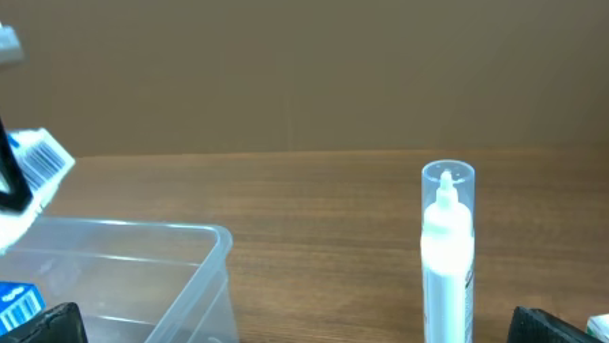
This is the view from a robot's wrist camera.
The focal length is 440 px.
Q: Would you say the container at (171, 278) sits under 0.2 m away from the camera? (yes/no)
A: No.
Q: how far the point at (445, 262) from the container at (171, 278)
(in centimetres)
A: Roughly 20.6 cm.
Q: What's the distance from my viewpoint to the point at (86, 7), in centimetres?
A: The point at (86, 7) sits about 64.7 cm away.
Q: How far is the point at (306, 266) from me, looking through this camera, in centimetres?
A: About 42.1 cm from the camera.
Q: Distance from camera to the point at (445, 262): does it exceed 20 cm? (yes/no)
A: Yes.
